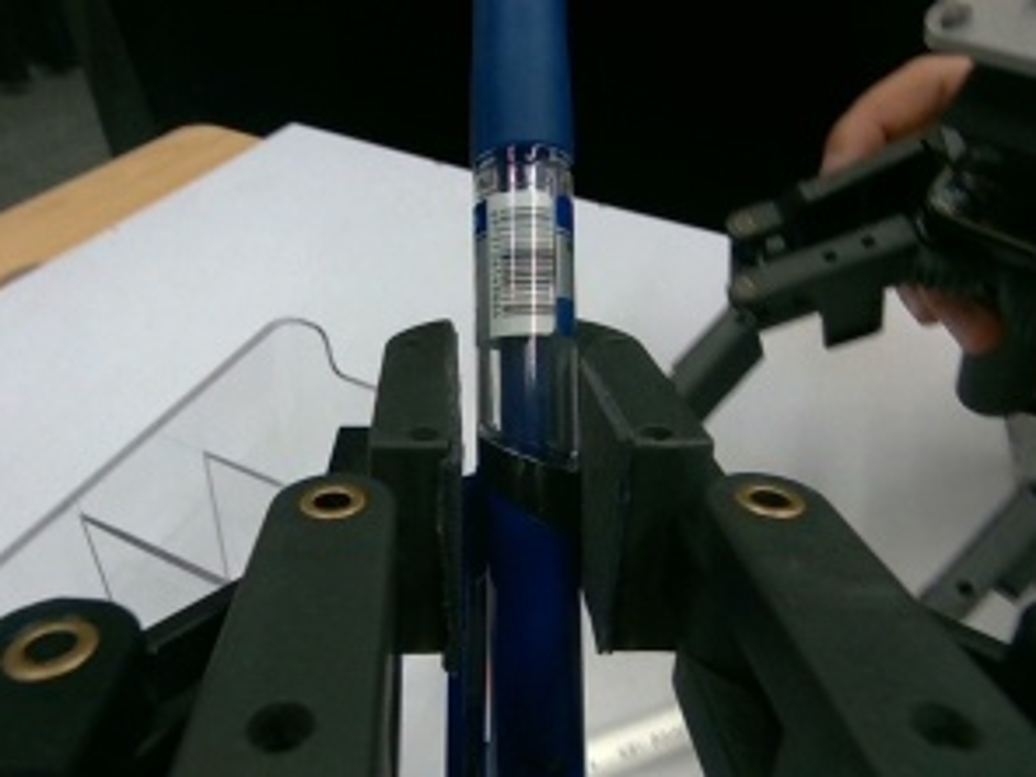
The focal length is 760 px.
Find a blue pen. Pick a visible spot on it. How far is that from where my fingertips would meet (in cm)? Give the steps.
Where the fingertips would meet: pixel (519, 434), depth: about 11.2 cm
Blue pen: pixel (526, 481), depth: about 8.0 cm
Ahead = object depth - fingertip depth = 8.0 - 11.2 = -3.2 cm
Right of the fingertips: about -0.2 cm
Down from the fingertips: about 0.4 cm
Total distance = sqrt(ahead^2 + right^2 + down^2) = sqrt((-3.2)^2 + (-0.2)^2 + 0.4^2) = 3.2 cm
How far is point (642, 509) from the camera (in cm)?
6.9
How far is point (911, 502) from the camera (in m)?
0.34
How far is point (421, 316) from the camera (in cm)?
41.0
